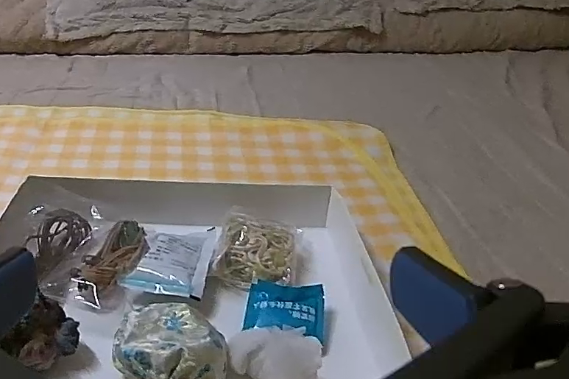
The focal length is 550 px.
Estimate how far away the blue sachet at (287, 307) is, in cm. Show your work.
Actual size ~ 6.3 cm
Edge pixels: (247, 299), (325, 316)
Apparent size = sqrt((325 - 247)**2 + (316 - 299)**2) = 80 px
Depth = focal length * actual size / apparent size = 550 * 6.3 / 80 = 43.3 cm
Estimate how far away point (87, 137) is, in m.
0.71
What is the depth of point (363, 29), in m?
1.11
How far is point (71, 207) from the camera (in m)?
0.53
